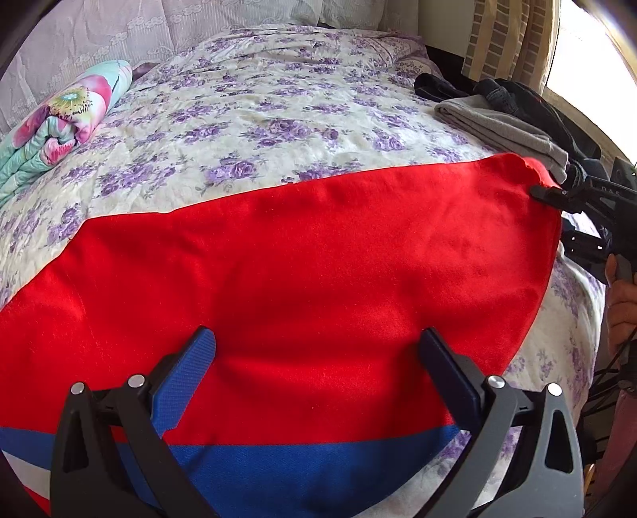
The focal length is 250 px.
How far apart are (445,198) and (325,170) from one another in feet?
0.31

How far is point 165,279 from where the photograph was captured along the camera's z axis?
0.11 meters

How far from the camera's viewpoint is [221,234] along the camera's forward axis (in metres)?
0.12

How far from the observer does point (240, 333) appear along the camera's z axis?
0.10m

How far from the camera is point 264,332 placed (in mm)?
99

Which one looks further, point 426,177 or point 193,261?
point 426,177

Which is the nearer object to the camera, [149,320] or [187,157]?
[149,320]

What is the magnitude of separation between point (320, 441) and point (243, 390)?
0.117 feet

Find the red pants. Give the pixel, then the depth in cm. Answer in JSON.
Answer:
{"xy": [303, 254], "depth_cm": 12.4}

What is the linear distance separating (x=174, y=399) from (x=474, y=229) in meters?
0.19

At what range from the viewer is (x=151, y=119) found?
258 millimetres

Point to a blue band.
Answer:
(303, 466)

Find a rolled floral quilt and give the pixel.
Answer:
(68,119)

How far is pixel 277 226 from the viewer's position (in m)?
0.13

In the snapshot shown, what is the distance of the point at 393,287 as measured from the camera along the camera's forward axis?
0.379ft

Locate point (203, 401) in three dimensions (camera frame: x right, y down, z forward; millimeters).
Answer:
(-47, 57, 81)

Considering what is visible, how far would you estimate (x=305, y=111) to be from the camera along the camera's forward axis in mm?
260

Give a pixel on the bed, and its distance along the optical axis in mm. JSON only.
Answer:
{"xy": [247, 115], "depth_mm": 251}

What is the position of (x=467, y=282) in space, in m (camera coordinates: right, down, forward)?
(0.084, 0.011, 0.118)

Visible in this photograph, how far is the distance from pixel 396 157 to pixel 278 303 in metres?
0.18
